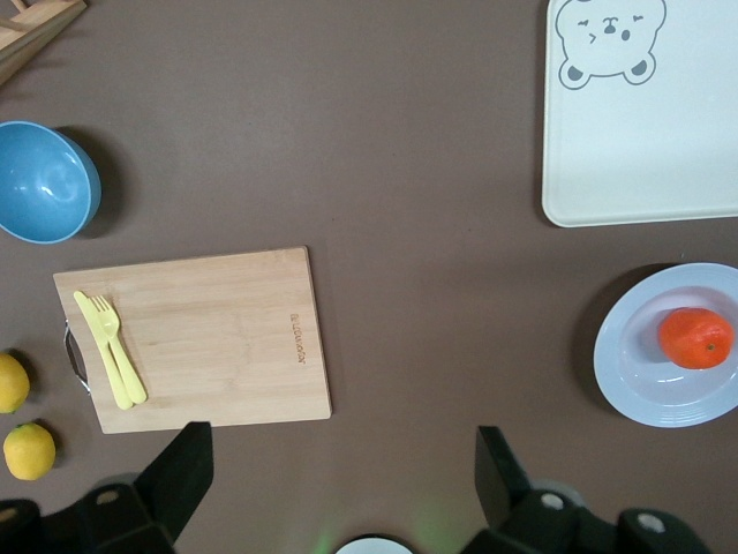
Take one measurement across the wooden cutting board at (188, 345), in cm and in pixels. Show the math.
True size ≈ 32.4 cm
Edge pixels: (83, 356), (318, 332)
Size in the image = √((318 - 83)² + (356 - 332)²) = 236 px
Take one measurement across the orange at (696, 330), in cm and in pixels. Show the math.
True size ≈ 7.1 cm
Edge pixels: (696, 308), (696, 368)
Size in the image = 368 - 308 = 60 px
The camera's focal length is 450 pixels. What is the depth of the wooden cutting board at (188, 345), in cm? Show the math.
Depth = focal length × true size / size in the image = 450 × 32.4 / 236 = 61.8 cm
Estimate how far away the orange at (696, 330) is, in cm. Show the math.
Depth = focal length × true size / size in the image = 450 × 7.1 / 60 = 53.2 cm
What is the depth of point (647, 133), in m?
0.509
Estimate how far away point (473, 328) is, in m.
0.583
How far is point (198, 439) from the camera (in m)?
0.138
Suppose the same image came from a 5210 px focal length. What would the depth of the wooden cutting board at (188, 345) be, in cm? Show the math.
Depth = focal length × true size / size in the image = 5210 × 32.4 / 236 = 715.3 cm
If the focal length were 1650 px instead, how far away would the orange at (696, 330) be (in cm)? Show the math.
Depth = focal length × true size / size in the image = 1650 × 7.1 / 60 = 195.2 cm
